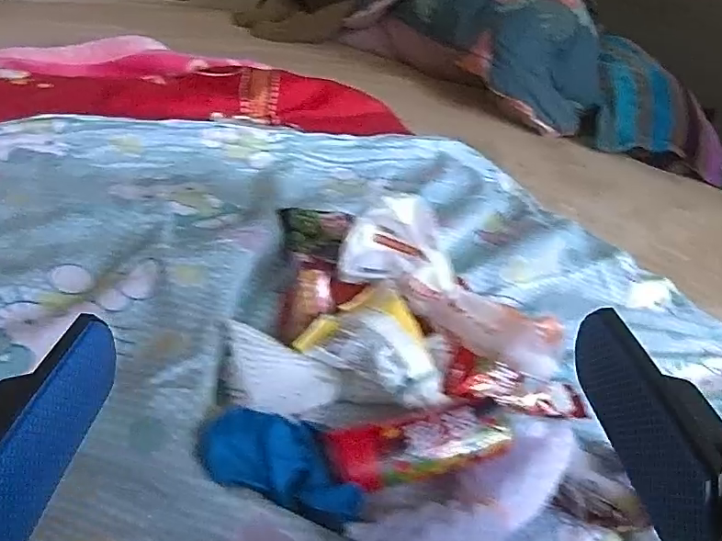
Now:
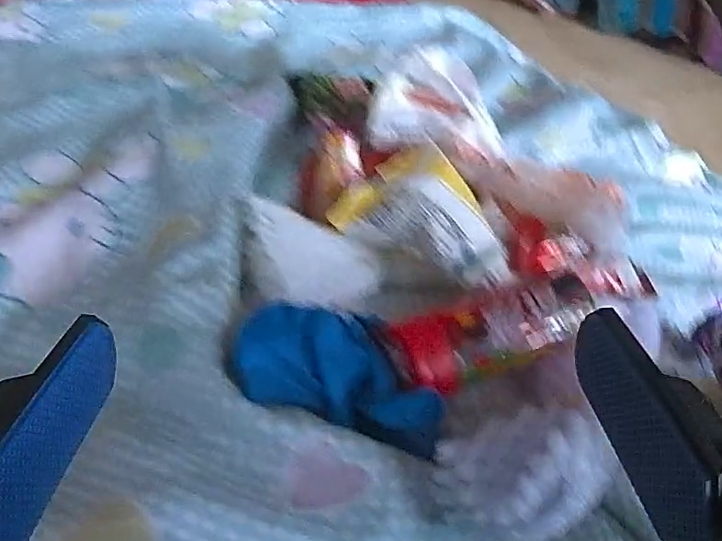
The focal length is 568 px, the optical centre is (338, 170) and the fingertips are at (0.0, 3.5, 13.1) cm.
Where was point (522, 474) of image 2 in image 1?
out of view
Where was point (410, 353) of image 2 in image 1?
[343, 455]
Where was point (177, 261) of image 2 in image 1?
[166, 369]
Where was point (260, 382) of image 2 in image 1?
[221, 467]
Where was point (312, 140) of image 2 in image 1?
[293, 272]
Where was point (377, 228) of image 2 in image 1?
[334, 354]
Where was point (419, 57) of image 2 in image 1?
[387, 206]
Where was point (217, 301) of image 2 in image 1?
[194, 402]
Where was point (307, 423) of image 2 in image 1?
[252, 500]
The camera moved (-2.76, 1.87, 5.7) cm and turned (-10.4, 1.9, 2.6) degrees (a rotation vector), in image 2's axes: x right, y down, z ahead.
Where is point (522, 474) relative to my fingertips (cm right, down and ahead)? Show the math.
Match in image 1: out of view, so can't triangulate
Depth by eye ≈ 13.9 cm
Right of the camera ≈ 5.3 cm
Down from the camera ≈ 8.7 cm
From the fingertips = (right, down, depth) - fingertips = (5.3, 8.7, 13.9) - (0.0, 3.5, 13.1) = (5.3, 5.2, 0.8) cm
Would closing now pinch that exact spot? no
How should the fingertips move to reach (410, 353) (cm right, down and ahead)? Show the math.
Match in image 1: (343, 455)
Lens distortion: large, but it has little effect on this depth
Corrected for the turn = (343, 455) rotated by (10.4, -1.9, -2.6) degrees = (334, 335)
Parallax in x = 334 - 410 = -76 px
Pixels from centre = 334 - 338 = -4 px
Depth = (focal length · move right - pixels from centre · move ahead) / parallax = (568 · (-2.76) - (-4) · 5.7) / (-76) = (-1567.68 - (-22.8)) / (-76) = -1544.88 / (-76) = 20.3 cm
Right of the camera ≈ 2.7 cm
Down from the camera ≈ 6.9 cm
From the fingertips = (right, down, depth) - fingertips = (2.7, 6.9, 20.3) - (0.0, 3.5, 13.1) = (2.7, 3.4, 7.2) cm
Would closing now pinch that exact spot? no
